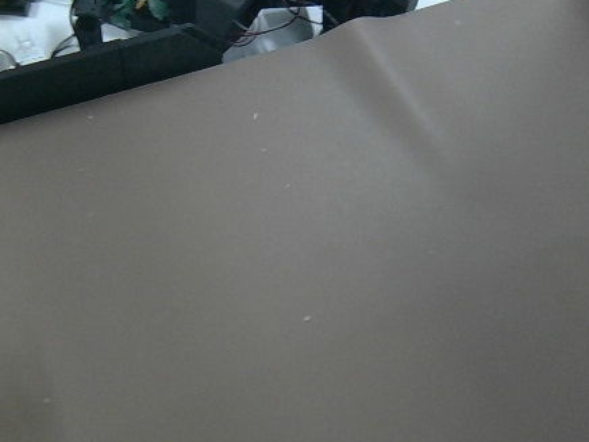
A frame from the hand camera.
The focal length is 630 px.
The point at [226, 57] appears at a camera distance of 0.780 m.
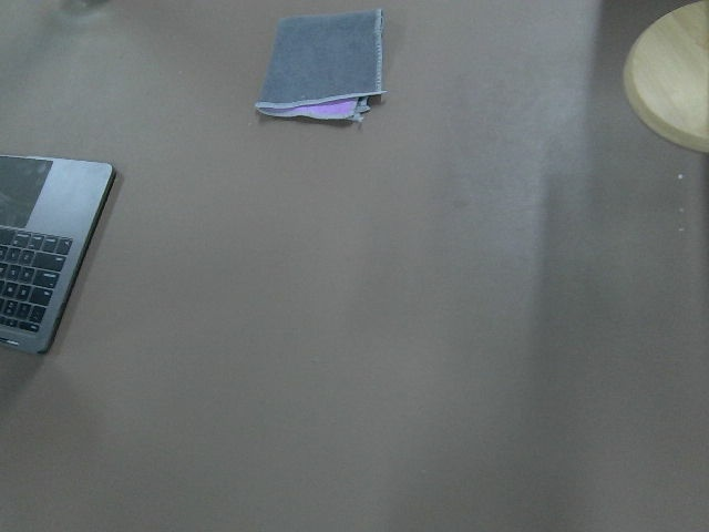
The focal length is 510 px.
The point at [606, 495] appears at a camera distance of 0.356 m.
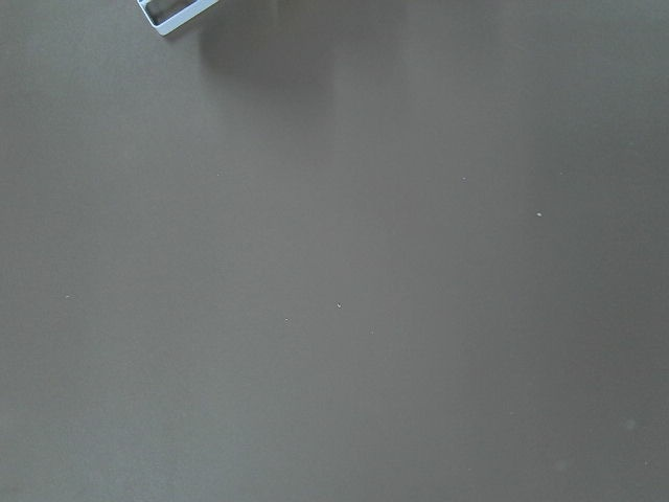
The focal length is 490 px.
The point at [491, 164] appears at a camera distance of 0.403 m.
